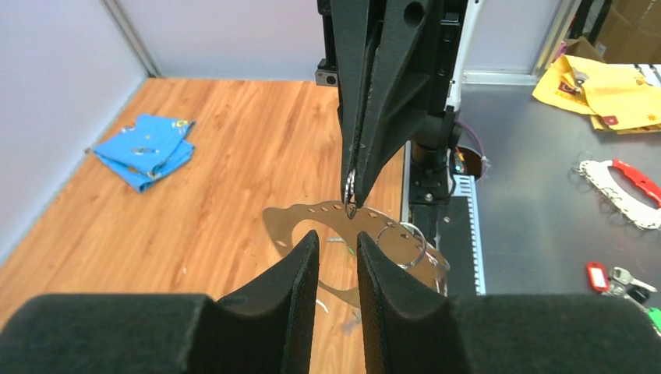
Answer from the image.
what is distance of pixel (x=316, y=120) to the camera ~76.1cm
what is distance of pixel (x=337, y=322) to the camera ~49.8cm
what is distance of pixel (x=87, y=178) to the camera ~71.7cm
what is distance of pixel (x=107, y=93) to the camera ~83.0cm
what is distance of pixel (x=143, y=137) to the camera ~75.2cm
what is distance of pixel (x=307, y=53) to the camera ~84.4cm
